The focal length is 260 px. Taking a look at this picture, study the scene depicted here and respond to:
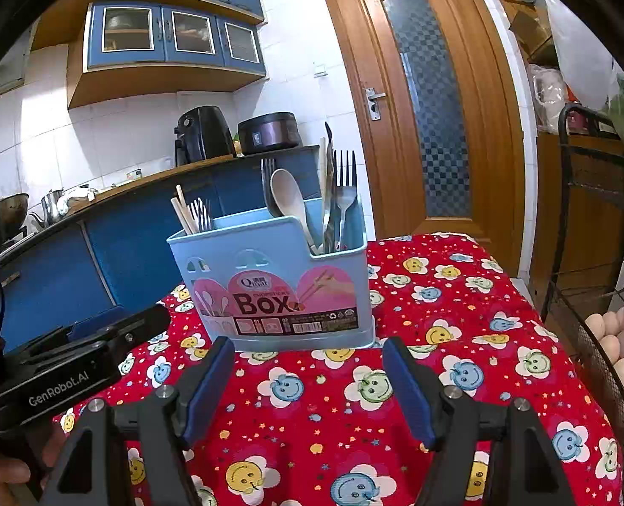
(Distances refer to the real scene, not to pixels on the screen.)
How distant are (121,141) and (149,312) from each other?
1.227 meters

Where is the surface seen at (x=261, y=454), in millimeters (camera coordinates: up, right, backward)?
(-142, -36, -141)

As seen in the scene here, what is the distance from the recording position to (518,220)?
103.3cm

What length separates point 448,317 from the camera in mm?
249

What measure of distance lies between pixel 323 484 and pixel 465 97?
1435 mm

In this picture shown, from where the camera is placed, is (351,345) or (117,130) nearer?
(351,345)

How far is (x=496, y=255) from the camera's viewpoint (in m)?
1.165

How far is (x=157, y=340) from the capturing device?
12.31 inches

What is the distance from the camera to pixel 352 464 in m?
0.125

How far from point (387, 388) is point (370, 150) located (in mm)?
1302

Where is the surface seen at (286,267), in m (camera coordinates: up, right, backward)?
(-0.012, -0.021, -0.214)

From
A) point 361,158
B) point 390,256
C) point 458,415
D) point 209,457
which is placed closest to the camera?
point 458,415

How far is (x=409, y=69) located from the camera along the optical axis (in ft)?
3.273

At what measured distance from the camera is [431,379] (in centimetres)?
7.7

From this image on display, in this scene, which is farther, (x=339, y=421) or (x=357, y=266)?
(x=357, y=266)

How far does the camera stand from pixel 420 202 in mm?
1277

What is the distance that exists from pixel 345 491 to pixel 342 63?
1575 millimetres

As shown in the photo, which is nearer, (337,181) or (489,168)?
(337,181)

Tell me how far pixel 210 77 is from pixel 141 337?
147.0cm

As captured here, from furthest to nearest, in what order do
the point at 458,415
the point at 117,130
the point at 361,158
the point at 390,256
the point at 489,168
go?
the point at 361,158, the point at 489,168, the point at 117,130, the point at 390,256, the point at 458,415

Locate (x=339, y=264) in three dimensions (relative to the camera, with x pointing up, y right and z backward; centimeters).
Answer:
(-0.9, 2.3, -21.1)

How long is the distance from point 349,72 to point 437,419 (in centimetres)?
147.8

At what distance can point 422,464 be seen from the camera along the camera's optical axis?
0.110 metres
